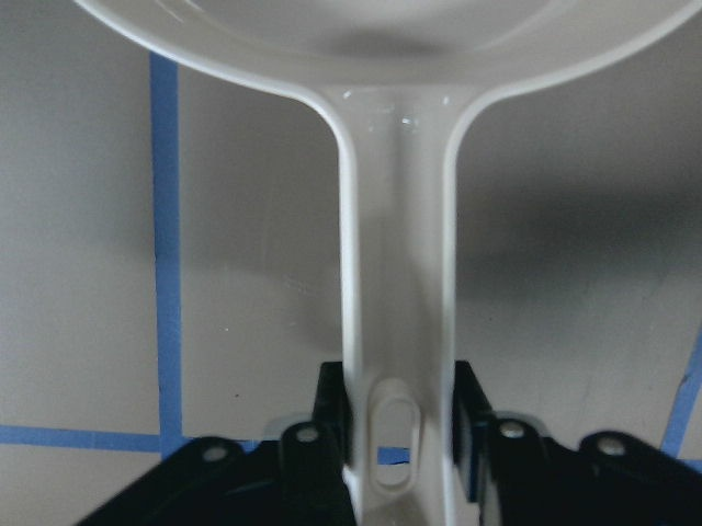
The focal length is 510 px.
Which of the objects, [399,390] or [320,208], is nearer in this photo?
[399,390]

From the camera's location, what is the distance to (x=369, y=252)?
0.475ft

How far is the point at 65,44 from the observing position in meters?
0.183

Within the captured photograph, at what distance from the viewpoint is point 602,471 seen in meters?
0.099

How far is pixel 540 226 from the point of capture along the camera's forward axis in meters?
0.213

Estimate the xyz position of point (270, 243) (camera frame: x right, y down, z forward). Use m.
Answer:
(-0.037, -0.007, 0.210)

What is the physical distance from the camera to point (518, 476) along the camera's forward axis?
8.5cm

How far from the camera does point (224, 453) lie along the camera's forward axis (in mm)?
102

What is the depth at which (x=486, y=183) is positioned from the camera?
0.677 ft

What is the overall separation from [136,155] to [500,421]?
162mm

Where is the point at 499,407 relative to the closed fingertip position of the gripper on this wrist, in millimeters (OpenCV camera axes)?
(54, 30, 81)

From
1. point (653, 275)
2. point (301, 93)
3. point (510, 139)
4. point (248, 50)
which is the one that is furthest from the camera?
point (653, 275)

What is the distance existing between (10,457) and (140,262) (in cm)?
11.8

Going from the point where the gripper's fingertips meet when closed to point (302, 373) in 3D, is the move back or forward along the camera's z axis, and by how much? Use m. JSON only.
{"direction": "forward", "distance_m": 0.070}

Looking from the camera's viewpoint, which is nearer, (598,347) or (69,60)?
(69,60)

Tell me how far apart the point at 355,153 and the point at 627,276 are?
0.481 ft

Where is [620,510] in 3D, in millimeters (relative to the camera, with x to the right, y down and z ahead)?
(50, 48, 98)

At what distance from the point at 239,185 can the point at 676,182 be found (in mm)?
178

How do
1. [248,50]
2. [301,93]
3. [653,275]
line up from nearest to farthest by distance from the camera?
[301,93] < [248,50] < [653,275]

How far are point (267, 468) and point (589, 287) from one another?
0.170 meters

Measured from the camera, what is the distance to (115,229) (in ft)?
0.672

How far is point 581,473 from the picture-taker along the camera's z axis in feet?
0.331

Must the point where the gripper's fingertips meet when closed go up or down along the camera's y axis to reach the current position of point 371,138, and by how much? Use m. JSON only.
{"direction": "up", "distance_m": 0.074}

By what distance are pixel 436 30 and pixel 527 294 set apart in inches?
4.50

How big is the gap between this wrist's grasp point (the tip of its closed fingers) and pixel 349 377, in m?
0.024

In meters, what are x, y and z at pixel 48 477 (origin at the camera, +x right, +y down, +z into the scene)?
(-0.146, 0.102, 0.240)
